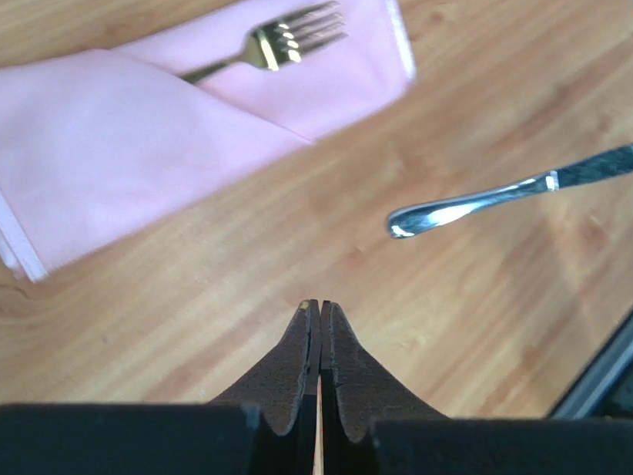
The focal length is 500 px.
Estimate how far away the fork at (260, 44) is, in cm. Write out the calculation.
Physical span ≈ 2.4 cm
Edge pixels: (254, 28), (271, 70)
Apparent span = √((271 − 254)² + (70 − 28)²) = 45 px
Distance = focal length × physical span / apparent span = 500 × 2.4 / 45 = 26.7 cm
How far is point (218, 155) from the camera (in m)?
0.262
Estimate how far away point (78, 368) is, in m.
0.257
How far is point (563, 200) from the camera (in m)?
0.461
